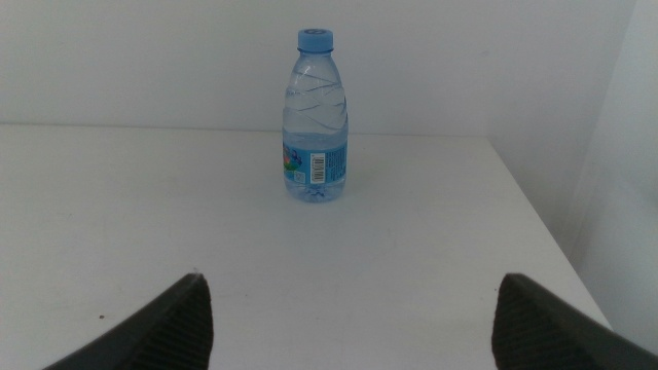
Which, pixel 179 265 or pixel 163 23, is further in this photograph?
pixel 163 23

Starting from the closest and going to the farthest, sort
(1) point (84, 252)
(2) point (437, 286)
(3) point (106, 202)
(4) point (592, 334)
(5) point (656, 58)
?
(4) point (592, 334) → (2) point (437, 286) → (1) point (84, 252) → (3) point (106, 202) → (5) point (656, 58)

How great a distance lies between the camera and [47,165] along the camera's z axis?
53.2 centimetres

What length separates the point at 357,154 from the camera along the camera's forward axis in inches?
22.99

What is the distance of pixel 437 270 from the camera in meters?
0.387

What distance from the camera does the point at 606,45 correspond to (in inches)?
22.50

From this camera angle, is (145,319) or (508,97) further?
(508,97)

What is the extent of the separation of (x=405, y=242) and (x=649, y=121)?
0.327 metres

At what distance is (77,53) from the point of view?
58.9 centimetres

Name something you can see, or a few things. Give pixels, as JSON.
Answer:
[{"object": "blue-capped water bottle", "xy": [315, 117]}]

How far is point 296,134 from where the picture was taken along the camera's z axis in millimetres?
448

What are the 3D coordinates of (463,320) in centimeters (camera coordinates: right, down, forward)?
(10.2, 9.6, 33.9)

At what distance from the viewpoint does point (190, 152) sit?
576 mm

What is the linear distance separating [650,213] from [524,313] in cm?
52.1

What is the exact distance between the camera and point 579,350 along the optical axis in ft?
0.269

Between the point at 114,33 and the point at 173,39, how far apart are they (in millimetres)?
72

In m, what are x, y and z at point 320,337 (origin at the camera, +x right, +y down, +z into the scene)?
(-0.001, 0.103, 0.320)

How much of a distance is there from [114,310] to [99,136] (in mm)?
345
